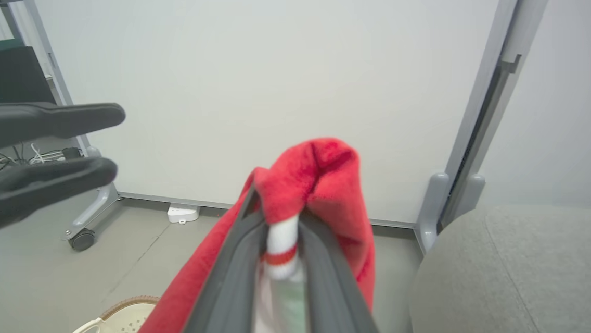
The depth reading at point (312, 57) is 20.4 inches.
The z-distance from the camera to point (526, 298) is 9.5 inches.
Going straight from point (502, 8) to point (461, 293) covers 18.6 inches.
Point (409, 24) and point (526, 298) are 17.7 inches apart.
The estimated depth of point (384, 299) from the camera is 23.4 inches.
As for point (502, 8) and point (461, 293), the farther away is point (502, 8).
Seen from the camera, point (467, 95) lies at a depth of 20.3 inches.
